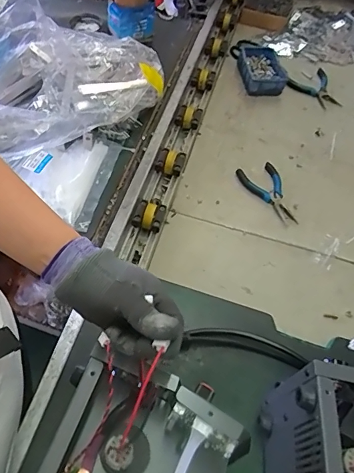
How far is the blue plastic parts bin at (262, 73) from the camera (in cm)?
108.6
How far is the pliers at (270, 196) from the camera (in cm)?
85.8
